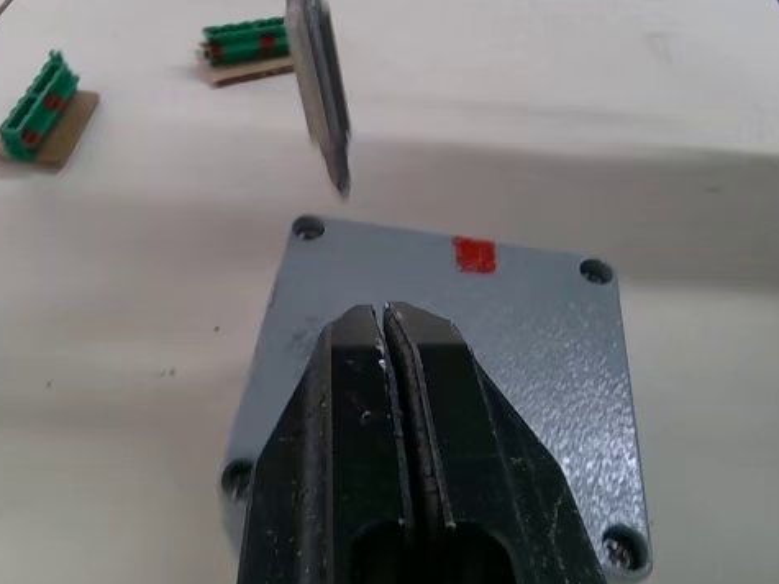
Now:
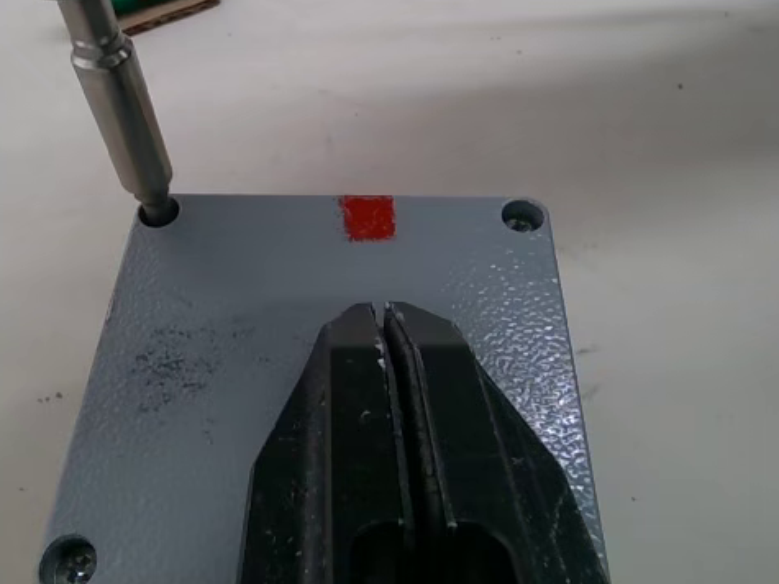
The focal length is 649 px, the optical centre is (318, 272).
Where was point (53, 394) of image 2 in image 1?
[167, 371]
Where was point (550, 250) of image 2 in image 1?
[616, 301]
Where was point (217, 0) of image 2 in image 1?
hidden
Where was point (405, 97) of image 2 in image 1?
[482, 167]
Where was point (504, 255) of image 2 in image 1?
[579, 300]
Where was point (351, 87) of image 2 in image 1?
[437, 152]
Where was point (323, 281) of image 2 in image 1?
[446, 300]
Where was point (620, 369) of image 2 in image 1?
[652, 417]
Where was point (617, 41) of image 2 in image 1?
[666, 145]
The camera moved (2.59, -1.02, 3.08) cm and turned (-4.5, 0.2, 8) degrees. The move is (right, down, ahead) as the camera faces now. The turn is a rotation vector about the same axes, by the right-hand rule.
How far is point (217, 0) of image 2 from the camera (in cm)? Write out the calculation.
Match in image 1: hidden, so can't triangulate
Depth ≈ 24.6 cm
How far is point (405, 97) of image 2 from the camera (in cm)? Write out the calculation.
Match in image 1: (482, 167)
Lens distortion: small
Corrected for the turn = (482, 167) rotated by (4.5, -0.2, -8) degrees = (462, 92)
Parallax in x = 462 - 405 = 57 px
Pixels from centre = 462 - 318 = 144 px
Depth = (focal length × move right - pixels from centre × move ahead) / parallax = (649 × 2.59 - 144 × 3.08) / 57 = (1680.91 - 443.52) / 57 = 1237.39 / 57 = 21.7 cm
